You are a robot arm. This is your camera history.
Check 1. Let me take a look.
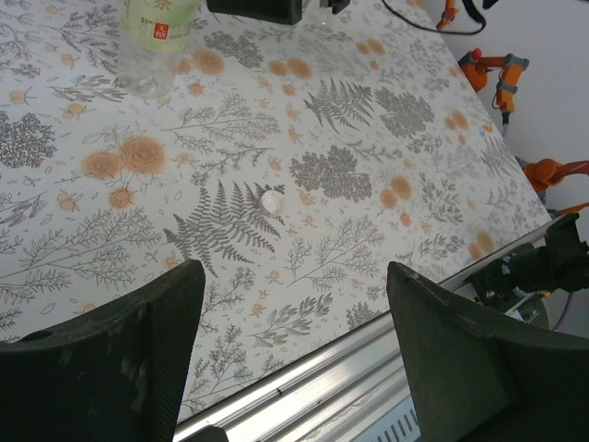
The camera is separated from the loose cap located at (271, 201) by 426mm.
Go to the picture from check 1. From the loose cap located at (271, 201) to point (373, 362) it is 218mm.
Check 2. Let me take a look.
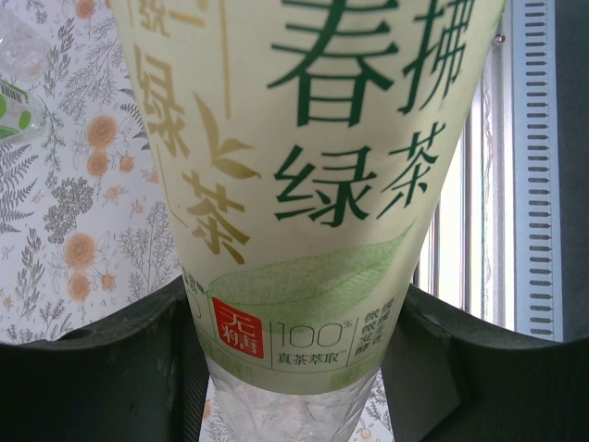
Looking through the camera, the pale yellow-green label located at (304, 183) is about 54mm away.
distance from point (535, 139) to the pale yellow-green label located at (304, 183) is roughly 395mm
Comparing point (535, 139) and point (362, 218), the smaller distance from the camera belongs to point (362, 218).
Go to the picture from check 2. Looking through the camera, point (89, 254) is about 421mm away.
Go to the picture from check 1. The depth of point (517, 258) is 565mm.
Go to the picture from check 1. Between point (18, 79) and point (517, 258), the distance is 682mm.
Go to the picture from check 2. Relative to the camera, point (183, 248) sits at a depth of 75mm.
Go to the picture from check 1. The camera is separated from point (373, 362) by 410mm.
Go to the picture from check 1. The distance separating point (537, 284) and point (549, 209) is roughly 353mm.
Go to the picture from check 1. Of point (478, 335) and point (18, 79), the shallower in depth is point (478, 335).
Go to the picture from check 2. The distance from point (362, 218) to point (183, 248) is 37mm.
